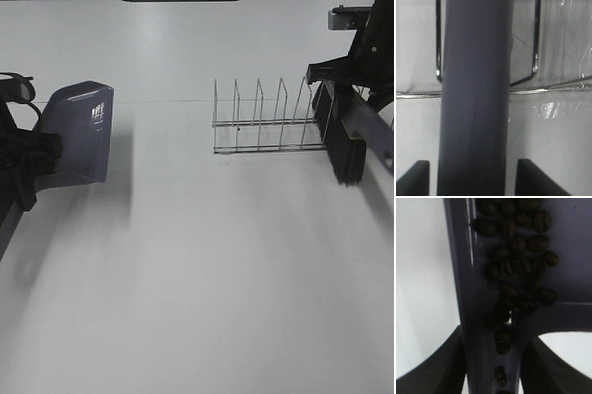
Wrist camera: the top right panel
1. In the wrist camera image, does the gripper need to move up or down to point straight at the handle at (475, 119)?
Up.
